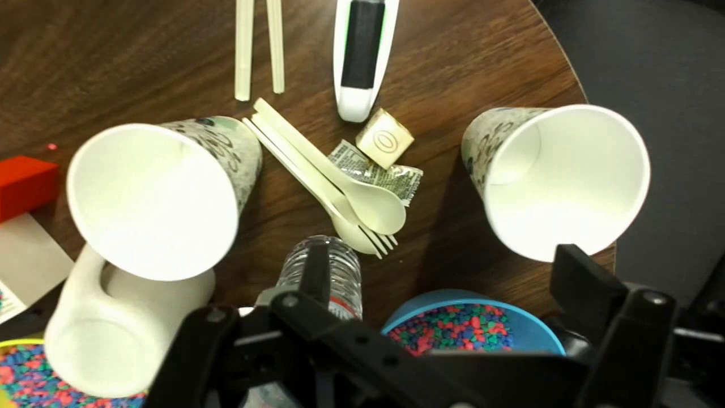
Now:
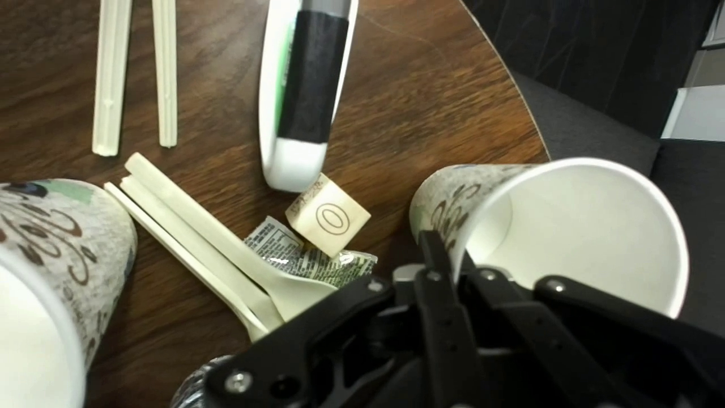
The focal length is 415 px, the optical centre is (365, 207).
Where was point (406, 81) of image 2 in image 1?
[447, 33]
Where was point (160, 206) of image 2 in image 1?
[276, 133]
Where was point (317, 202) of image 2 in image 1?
[374, 129]
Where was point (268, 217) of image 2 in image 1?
[343, 141]
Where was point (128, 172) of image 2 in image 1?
[255, 111]
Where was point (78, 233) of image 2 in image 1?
[231, 146]
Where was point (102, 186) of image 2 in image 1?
[241, 120]
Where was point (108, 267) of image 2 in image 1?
[246, 166]
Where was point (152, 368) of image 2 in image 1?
[275, 239]
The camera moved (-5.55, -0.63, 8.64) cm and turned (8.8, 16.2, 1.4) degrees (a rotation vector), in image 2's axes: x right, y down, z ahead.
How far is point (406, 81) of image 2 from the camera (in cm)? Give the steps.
Match in image 1: (447, 33)
Lens distortion: small
Corrected for the turn = (447, 33) rotated by (-8.8, -16.2, -1.4) degrees = (324, 106)
Disparity in x = 324 - 406 = -82 px
Pixels from centre = 324 - 365 = -41 px
Depth = (focal length × move right - pixels from centre × move ahead) / disparity = (415 × (-5.55) - (-41) × 8.64) / (-82) = (-2303.25 - (-354.24)) / (-82) = -1949.01 / (-82) = 23.8 cm
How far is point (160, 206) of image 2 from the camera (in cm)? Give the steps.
Match in image 1: (276, 133)
Lens distortion: small
Corrected for the turn = (276, 133) rotated by (-8.8, -16.2, -1.4) degrees = (143, 197)
Disparity in x = 143 - 160 = -17 px
Pixels from centre = 143 - 365 = -222 px
Depth = (focal length × move right - pixels from centre × move ahead) / disparity = (415 × (-5.55) - (-222) × 8.64) / (-17) = (-2303.25 - (-1918.08)) / (-17) = -385.17 / (-17) = 22.7 cm
